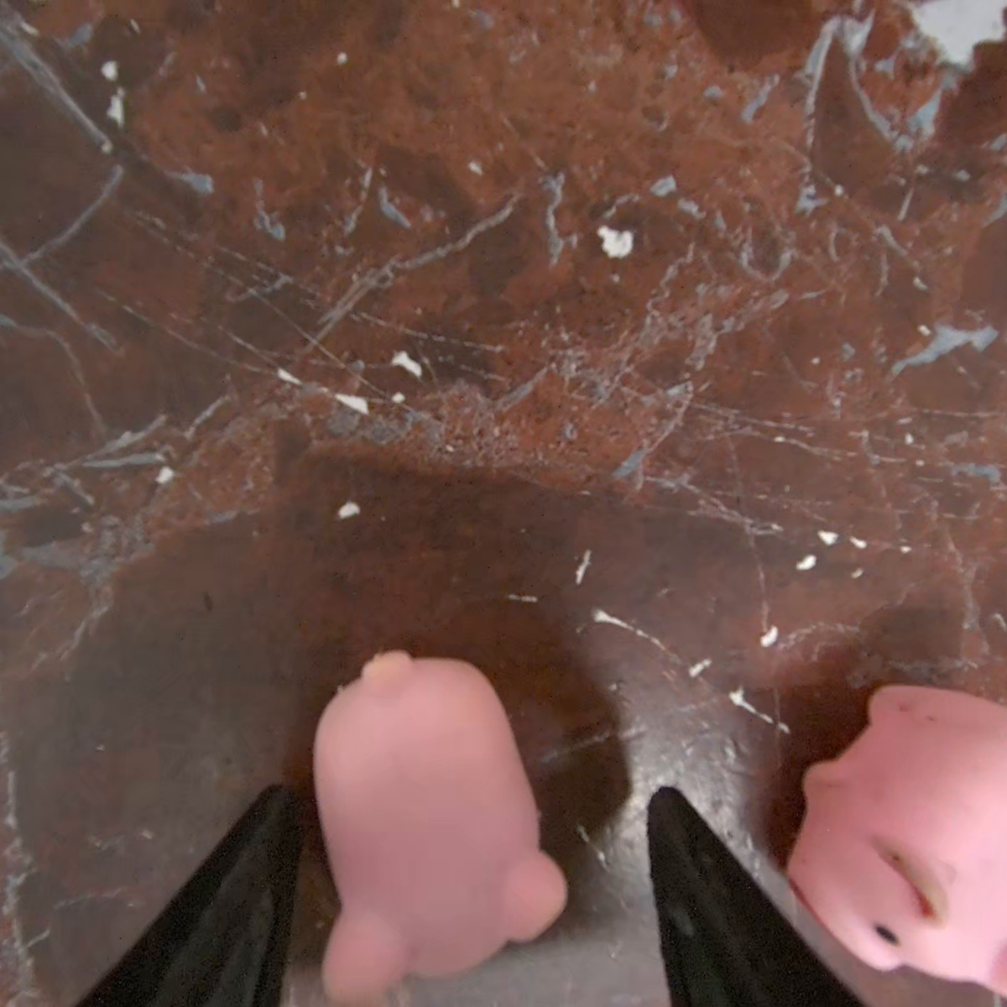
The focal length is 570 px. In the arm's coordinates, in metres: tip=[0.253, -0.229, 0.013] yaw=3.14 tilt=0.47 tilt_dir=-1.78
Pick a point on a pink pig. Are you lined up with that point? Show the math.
Pink pig: pixel (948, 812)
Where the gripper would land: (474, 828)
Offset right in the picture ≈ 0.070 m
Offset up in the picture ≈ 0.006 m
Picture right, in the arm's axes = (cos(yaw), sin(yaw)) = (cos(3.14), sin(3.14)) = (-1.000, 0.002)
Picture up, in the arm's axes = (-sin(yaw), cos(yaw)) = (-0.002, -1.000)
Move = offset right × picture right + offset up × picture up = 0.070 × (-1.000, 0.002) + 0.006 × (-0.002, -1.000) = (-0.070, -0.006) m
New position = tip + move = (0.253, -0.229) + (-0.070, -0.006) = (0.183, -0.235) m
Length of the move = √((-0.070)² + (-0.006)²) = 0.070 m
Lined up (within 0.02 m)? 0.070 ≥ 0.02, so no
